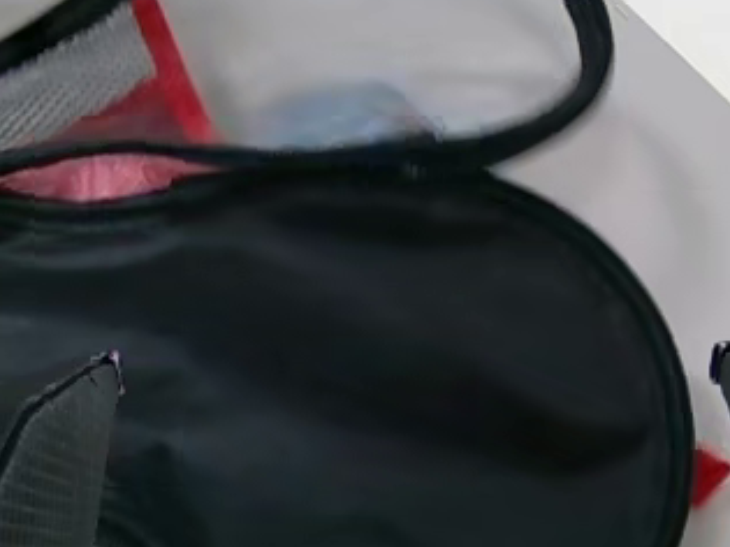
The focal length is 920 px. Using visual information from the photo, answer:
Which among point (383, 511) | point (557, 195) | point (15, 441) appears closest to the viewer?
point (15, 441)

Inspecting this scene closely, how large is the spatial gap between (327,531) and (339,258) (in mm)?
104

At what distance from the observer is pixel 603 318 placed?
0.355m

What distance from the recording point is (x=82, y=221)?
13.15 inches

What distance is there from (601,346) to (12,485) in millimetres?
299

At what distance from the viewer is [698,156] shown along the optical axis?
447 mm

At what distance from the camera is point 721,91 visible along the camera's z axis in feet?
1.611

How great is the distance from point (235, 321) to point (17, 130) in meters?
0.118

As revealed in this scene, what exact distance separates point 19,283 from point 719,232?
0.296 m

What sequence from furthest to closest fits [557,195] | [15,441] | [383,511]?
[557,195]
[383,511]
[15,441]

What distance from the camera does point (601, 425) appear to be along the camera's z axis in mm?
325

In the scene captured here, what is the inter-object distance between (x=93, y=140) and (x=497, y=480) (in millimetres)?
196

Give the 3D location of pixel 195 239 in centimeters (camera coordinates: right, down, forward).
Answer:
(-6.3, -1.2, 33.4)

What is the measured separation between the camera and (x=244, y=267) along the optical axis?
33.1cm

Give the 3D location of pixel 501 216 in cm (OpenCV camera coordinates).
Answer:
(5.3, -2.2, 36.6)

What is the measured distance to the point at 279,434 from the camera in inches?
11.72

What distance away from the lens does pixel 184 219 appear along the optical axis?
0.338 meters

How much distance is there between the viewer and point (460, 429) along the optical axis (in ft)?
1.021

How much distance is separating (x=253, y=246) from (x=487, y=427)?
4.18 inches

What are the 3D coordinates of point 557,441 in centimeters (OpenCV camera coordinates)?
(6.6, 5.8, 31.7)

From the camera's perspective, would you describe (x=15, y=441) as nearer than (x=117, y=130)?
Yes

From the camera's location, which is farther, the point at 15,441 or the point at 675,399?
the point at 675,399

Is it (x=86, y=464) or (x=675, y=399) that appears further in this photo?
(x=675, y=399)
